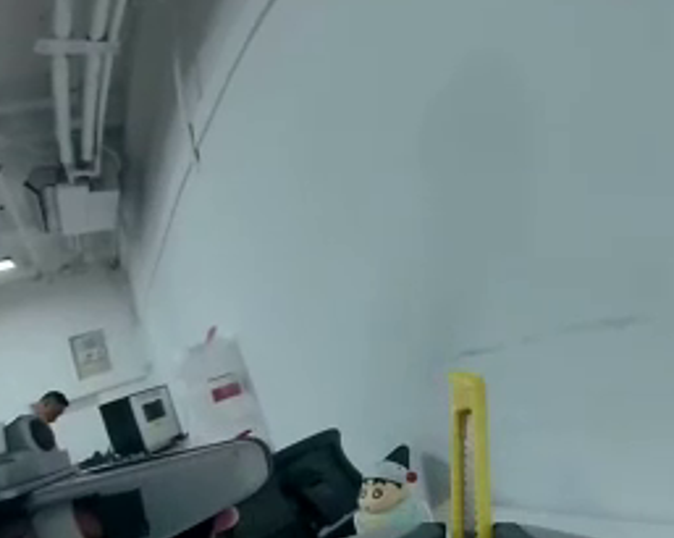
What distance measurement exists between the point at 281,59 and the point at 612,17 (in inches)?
35.36

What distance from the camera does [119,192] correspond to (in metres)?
3.449

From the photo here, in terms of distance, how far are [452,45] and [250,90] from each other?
845mm

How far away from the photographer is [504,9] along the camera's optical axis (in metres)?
0.516

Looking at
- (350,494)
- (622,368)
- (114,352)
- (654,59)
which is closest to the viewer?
(654,59)

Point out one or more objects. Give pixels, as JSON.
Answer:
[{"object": "slim yellow utility knife", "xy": [465, 494]}]

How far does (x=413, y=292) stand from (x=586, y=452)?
0.429 metres

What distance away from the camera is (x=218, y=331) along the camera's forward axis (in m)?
1.748

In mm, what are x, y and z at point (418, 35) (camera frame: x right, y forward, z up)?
(123, 668, 424)

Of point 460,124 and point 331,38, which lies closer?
point 460,124

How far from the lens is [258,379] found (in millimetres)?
1591

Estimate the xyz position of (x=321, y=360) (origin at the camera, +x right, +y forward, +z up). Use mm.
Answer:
(-50, 1113, -254)

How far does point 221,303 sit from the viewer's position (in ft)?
5.980

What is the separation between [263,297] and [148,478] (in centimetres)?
125.7

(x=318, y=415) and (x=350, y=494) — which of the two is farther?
(x=318, y=415)

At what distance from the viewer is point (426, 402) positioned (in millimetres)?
762

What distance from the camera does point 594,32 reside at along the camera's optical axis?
1.340ft

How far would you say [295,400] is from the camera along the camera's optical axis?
4.342 feet
